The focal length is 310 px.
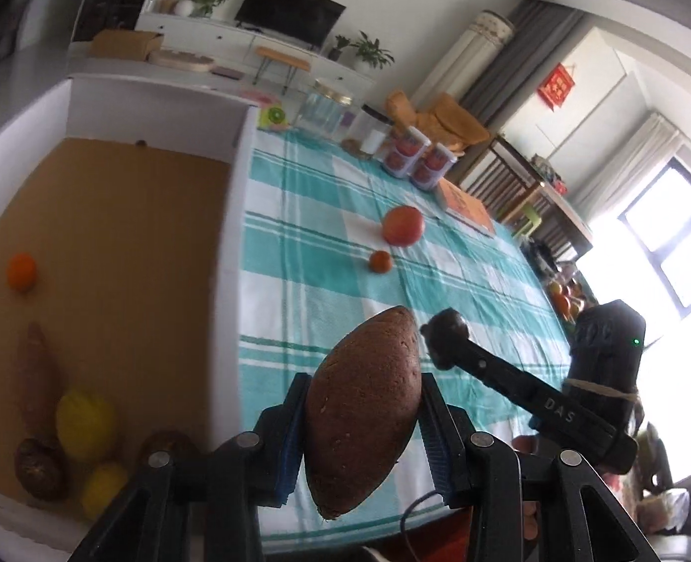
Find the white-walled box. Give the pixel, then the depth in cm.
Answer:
(118, 280), 22.4 cm

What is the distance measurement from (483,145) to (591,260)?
181.6 cm

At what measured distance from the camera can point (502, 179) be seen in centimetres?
221.7

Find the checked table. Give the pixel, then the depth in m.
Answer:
(317, 280), 0.359 m

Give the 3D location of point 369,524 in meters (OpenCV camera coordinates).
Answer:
(0.018, 0.210, 0.205)

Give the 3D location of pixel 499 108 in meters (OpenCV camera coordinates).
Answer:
(1.318, -1.556, 2.149)

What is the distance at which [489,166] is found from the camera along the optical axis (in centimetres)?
230.5

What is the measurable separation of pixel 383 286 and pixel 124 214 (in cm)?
33.8

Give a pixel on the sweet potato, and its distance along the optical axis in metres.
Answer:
(362, 415), 0.088 metres

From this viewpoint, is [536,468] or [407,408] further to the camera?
[407,408]

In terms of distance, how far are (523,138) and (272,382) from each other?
9.875 feet

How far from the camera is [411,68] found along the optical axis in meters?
2.439

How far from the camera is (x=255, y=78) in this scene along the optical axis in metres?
2.184

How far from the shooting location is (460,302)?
49.6cm

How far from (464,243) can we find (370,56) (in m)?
2.558

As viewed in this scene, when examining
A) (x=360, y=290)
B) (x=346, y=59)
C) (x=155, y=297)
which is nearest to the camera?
(x=155, y=297)

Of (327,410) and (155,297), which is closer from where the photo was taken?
(327,410)

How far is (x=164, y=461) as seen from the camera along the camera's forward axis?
0.207 ft

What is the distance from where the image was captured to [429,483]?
0.254 m

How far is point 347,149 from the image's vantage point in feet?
2.151
